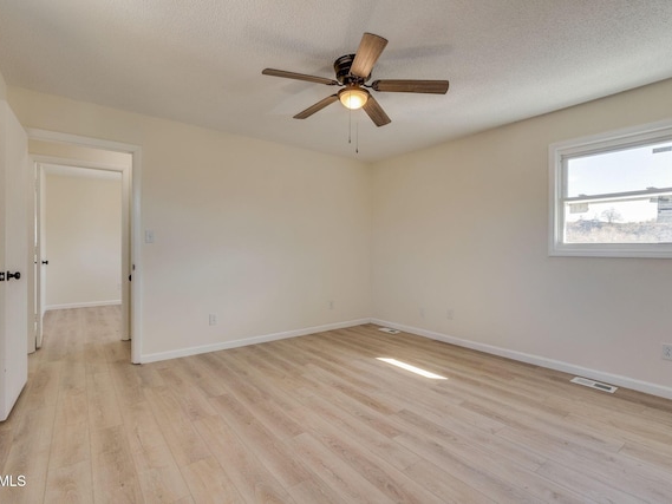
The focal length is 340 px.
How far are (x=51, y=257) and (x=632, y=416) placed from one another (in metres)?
8.47

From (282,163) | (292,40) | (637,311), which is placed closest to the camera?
(292,40)

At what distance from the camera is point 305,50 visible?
2.25 metres

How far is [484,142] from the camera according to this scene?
3.79 m

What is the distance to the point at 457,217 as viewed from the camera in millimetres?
4094

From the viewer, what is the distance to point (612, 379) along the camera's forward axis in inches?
113

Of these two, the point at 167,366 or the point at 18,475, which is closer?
the point at 18,475

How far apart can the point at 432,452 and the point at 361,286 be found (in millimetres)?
3366

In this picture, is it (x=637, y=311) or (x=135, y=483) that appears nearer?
(x=135, y=483)

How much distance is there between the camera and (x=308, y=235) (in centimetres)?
466

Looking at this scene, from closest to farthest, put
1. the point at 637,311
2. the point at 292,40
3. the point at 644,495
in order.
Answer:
the point at 644,495
the point at 292,40
the point at 637,311

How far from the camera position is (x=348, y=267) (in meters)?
5.10

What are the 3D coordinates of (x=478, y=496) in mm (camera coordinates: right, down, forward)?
(667, 1139, 1593)

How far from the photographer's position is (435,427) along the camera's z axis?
7.20 feet

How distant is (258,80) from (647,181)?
3231 millimetres

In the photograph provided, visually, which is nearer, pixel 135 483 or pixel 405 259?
pixel 135 483

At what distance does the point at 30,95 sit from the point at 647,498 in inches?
192

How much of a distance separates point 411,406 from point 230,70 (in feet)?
9.12

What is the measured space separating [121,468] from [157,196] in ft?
8.20

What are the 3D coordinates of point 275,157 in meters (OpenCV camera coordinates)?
(-0.75, -1.18, 4.32)

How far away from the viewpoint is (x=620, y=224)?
2.92 metres

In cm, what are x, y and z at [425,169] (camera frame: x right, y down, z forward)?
(117, -107, 445)

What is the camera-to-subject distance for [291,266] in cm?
451
